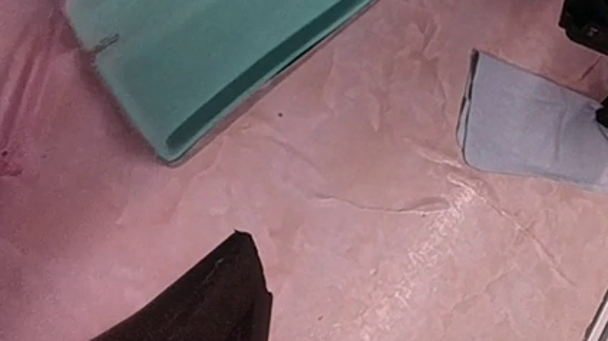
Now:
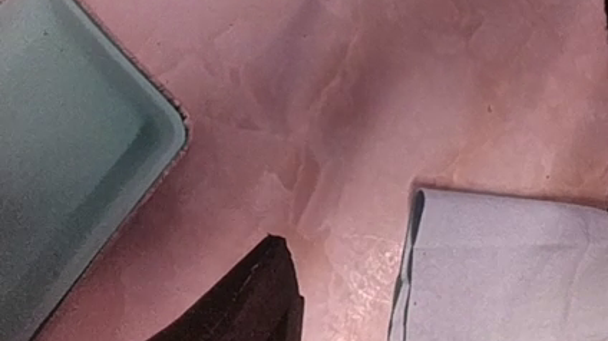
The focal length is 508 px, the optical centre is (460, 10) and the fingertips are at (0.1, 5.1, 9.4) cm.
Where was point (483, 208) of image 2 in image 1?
[509, 70]
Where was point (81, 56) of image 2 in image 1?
out of view
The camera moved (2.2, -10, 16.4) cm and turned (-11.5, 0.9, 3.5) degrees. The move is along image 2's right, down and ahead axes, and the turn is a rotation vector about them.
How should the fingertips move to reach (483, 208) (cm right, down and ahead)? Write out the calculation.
Match in image 1: (509, 70)
Lens distortion: small
With the camera's turn undone = (509, 70) rotated by (11.5, -0.9, -3.5) degrees = (501, -35)
Disparity in y = -35 - 208 = -243 px
Pixels from centre = -35 - 10 = -45 px
Depth = (focal length * move down - pixels from centre * move ahead) / disparity = (508 * (-10) - (-45) * 16.4) / (-243) = (-5080 - (-738)) / (-243) = -4342 / (-243) = 17.9 cm
Right of the camera ≈ 0.9 cm
Down from the camera ≈ 7.4 cm
Offset = (right, down, depth) - fingertips = (0.9, 7.4, 17.9) - (0.1, 5.1, 9.4) = (0.8, 2.3, 8.5) cm
Would closing now pinch that exact spot? no
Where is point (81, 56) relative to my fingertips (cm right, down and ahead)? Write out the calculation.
Match in image 1: out of view, so can't triangulate
Depth by eye ≈ 11.1 cm
Right of the camera ≈ -10.4 cm
Down from the camera ≈ 1.3 cm
Offset = (right, down, depth) - fingertips = (-10.4, 1.3, 11.1) - (0.1, 5.1, 9.4) = (-10.5, -3.8, 1.7) cm
Would closing now pinch that exact spot? no
